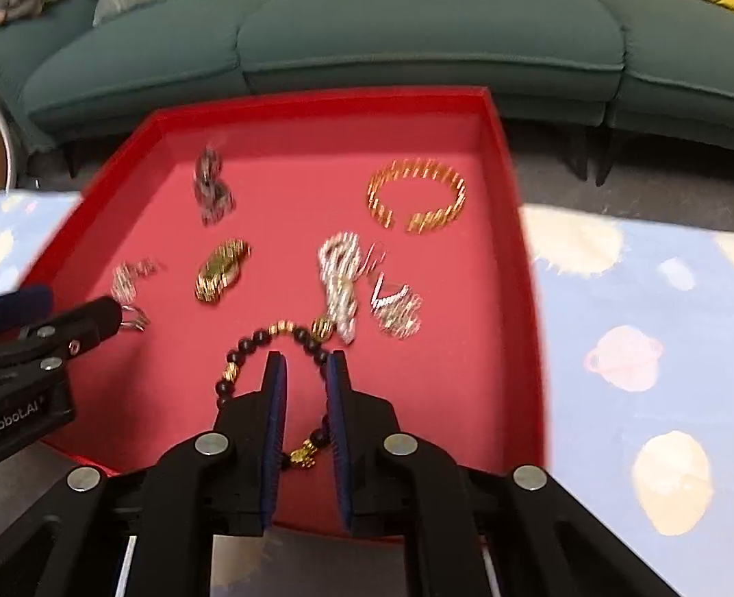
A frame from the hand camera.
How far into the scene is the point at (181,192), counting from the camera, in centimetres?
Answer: 27.3 centimetres
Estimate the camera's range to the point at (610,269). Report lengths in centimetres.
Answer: 19.7 centimetres
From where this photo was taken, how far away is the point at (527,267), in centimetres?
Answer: 14.3 centimetres
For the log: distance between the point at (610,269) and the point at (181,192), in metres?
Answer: 0.280 metres
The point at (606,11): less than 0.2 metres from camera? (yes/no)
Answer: no
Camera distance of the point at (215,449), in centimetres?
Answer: 7.3 centimetres
